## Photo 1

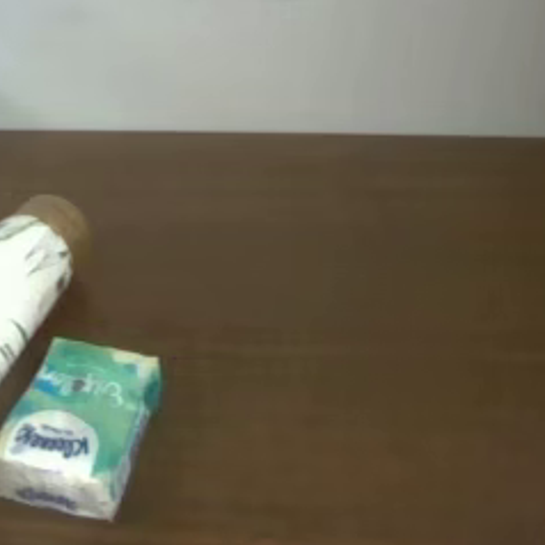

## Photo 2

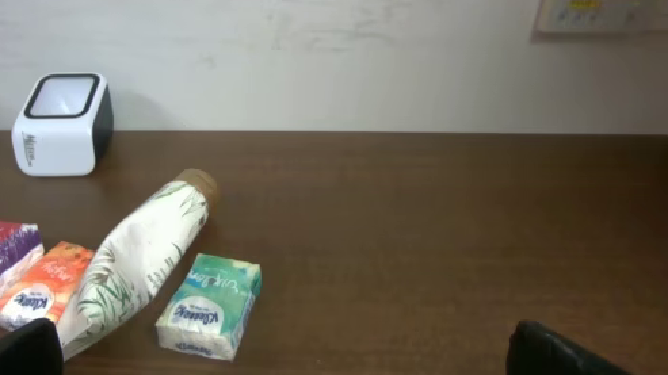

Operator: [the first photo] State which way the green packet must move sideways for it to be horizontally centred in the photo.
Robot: right
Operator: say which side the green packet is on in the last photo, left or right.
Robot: left
